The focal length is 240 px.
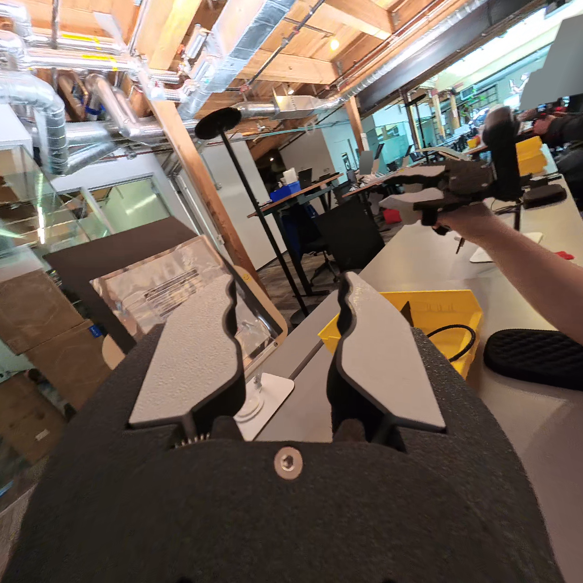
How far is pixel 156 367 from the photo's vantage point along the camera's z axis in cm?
7.3

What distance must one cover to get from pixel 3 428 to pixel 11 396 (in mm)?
261

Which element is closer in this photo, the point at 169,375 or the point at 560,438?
the point at 169,375

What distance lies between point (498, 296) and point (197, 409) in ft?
2.611

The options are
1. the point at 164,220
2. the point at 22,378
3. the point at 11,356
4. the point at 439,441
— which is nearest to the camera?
the point at 439,441

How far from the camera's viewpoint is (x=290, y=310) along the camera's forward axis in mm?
2965

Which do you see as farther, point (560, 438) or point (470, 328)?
point (470, 328)

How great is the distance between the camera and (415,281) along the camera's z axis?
3.035 ft

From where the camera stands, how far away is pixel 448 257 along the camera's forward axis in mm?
1010

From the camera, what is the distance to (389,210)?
4641mm

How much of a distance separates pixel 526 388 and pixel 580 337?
0.356ft

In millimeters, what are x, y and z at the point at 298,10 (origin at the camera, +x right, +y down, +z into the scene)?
(92, -3954, 3442)

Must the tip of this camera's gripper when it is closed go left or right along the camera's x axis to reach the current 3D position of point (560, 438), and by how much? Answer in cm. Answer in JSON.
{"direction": "right", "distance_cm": 36.2}

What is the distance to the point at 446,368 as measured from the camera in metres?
0.075

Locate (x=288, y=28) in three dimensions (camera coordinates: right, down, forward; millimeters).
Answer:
(-44, -3978, 3702)

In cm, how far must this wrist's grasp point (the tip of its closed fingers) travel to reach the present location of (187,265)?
46.0

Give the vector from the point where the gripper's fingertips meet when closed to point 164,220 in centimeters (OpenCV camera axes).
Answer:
(-33.2, -17.8, 49.8)

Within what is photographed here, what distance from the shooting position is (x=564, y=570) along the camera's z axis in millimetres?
237

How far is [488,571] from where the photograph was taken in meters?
0.038

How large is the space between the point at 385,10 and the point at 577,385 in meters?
6.635

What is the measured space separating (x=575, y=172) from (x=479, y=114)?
4881 millimetres

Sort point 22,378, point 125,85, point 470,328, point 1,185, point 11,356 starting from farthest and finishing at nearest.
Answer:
1. point 11,356
2. point 1,185
3. point 125,85
4. point 22,378
5. point 470,328

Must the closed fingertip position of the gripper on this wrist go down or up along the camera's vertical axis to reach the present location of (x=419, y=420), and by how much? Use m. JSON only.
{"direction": "down", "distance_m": 0.041}

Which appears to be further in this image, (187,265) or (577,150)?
(577,150)

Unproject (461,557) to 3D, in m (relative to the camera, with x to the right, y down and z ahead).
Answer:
(0.027, 0.042, 0.039)

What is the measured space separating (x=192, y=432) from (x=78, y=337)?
3187mm

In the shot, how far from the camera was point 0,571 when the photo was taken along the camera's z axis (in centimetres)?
136.5
